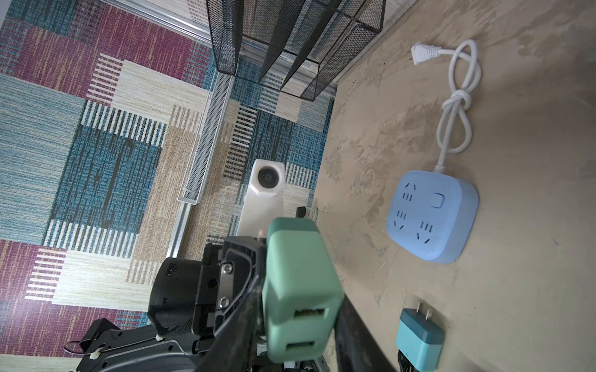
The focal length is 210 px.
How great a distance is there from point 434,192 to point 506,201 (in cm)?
6.2

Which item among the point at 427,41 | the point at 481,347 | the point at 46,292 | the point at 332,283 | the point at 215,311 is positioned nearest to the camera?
the point at 332,283

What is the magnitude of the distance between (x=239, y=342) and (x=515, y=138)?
0.297 metres

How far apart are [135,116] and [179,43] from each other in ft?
0.840

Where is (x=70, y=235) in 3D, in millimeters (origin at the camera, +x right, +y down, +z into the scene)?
(-627, 134, 585)

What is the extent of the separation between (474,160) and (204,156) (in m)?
0.637

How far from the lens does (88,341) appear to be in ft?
0.963

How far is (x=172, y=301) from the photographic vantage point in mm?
213

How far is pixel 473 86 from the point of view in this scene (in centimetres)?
25.3

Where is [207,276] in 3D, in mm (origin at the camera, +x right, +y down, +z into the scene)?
(-72, 72, 174)

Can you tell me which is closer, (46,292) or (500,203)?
(500,203)

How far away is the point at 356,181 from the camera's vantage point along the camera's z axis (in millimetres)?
477

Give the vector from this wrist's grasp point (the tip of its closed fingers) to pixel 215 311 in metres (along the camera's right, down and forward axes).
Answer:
(-0.059, 0.036, 0.058)

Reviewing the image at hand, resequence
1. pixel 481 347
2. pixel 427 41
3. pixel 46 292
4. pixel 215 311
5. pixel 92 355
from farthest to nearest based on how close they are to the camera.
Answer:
pixel 46 292 → pixel 427 41 → pixel 92 355 → pixel 481 347 → pixel 215 311

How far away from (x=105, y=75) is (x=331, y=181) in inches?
28.23

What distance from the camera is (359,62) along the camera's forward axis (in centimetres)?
60.6

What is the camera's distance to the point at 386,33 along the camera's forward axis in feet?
1.627

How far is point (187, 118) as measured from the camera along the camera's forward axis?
26.36 inches

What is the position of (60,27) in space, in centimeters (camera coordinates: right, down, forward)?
(-64.8, -40.6, 57.9)

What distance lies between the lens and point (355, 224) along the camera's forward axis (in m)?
0.443

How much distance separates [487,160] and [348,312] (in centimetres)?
25.7

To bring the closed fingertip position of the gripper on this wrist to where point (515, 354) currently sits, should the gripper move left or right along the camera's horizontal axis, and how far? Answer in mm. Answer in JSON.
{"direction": "right", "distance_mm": 189}

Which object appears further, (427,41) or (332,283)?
(427,41)

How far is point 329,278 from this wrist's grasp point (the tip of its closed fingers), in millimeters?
26

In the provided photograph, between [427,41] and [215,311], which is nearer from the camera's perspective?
[215,311]

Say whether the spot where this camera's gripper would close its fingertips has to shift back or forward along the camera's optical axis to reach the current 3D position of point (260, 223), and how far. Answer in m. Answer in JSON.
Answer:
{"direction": "forward", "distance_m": 0.119}

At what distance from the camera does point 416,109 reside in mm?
349
